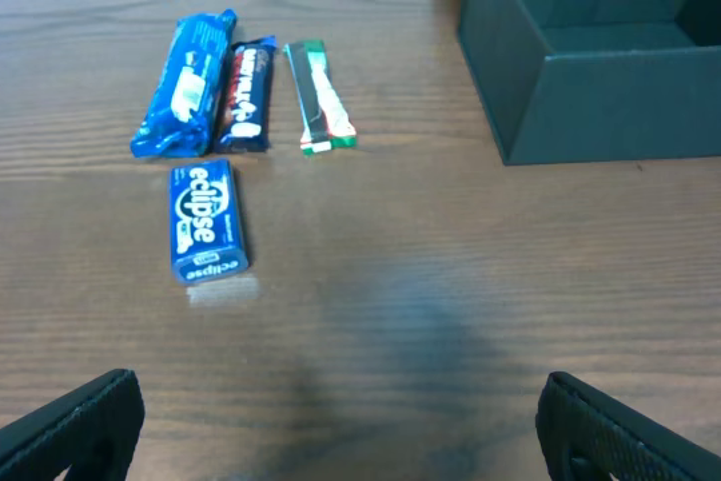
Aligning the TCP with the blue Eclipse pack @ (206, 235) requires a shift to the left.
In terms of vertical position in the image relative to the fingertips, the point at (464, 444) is further down.
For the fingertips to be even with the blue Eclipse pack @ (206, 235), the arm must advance 144 mm.
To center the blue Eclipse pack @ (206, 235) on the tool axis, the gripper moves 70 mm left and 30 mm down.
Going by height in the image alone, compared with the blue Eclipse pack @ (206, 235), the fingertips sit lower.
